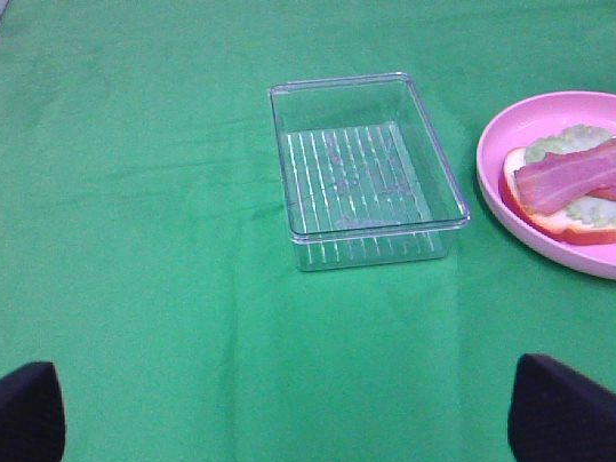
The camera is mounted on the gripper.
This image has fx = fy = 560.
To grasp the bacon strip at column 551, row 182, the jaws have to slide right.
The axial distance from the jaws to the bacon strip at column 551, row 182 is 0.343 m.
